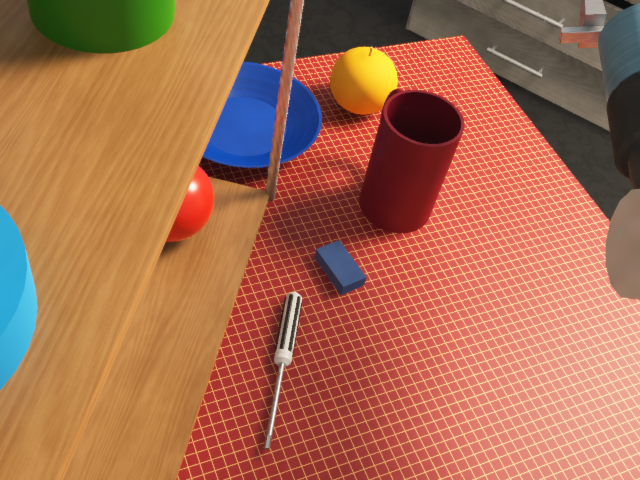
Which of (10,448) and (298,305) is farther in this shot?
(298,305)

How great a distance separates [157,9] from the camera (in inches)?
14.14

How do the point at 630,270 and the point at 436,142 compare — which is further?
the point at 436,142

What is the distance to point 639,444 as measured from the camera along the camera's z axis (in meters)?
0.603

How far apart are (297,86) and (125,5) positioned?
1.466 ft

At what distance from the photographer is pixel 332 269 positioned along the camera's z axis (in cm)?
65.2

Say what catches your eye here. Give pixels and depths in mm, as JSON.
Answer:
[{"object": "block", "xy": [340, 267], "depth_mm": 654}]

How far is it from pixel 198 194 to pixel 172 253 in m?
0.063

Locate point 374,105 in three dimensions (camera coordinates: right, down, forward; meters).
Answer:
(0.055, -0.136, 0.770)

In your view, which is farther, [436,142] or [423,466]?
[436,142]

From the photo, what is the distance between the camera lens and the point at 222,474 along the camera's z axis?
53.9 centimetres

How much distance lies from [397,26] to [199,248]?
4.953 feet

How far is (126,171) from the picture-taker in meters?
0.316

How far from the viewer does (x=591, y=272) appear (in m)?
0.710

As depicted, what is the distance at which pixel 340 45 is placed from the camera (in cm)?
192.6

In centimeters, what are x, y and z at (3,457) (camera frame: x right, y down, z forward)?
(-9.8, 6.7, 23.5)

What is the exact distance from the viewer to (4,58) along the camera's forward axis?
0.348m

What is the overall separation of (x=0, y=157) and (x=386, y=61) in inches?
20.39
